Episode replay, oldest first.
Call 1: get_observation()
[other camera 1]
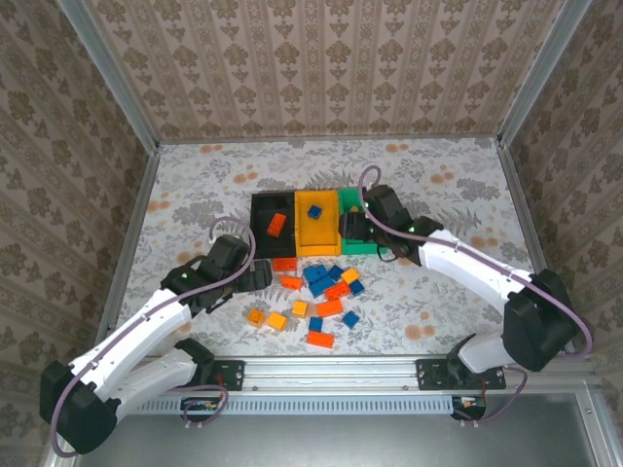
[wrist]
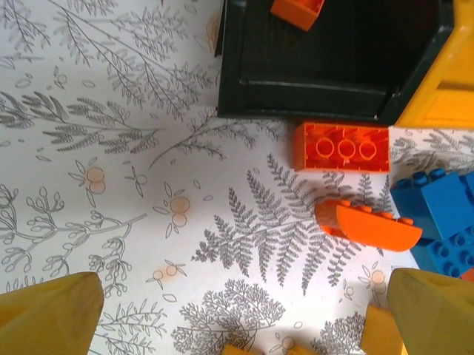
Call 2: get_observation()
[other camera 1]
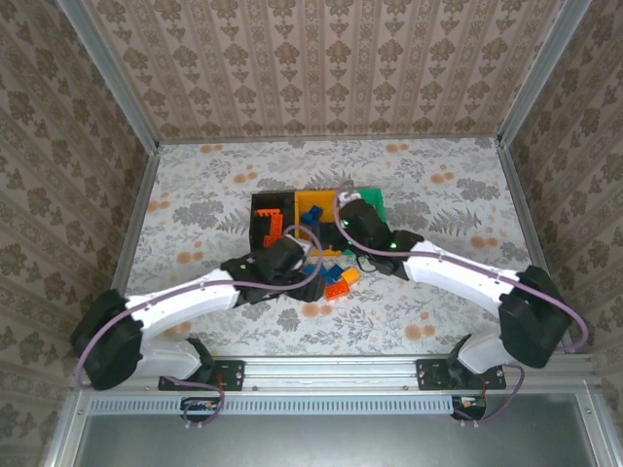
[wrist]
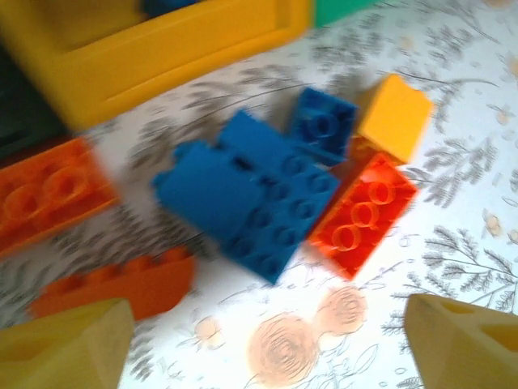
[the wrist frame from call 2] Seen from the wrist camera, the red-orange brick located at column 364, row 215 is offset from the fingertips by 52 millimeters right.
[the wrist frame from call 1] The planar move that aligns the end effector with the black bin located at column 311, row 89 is 41 millimeters right and 45 millimeters up.
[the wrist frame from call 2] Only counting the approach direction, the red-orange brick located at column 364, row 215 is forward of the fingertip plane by 76 millimeters.
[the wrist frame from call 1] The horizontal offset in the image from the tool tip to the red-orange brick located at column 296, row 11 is 37 millimeters right.
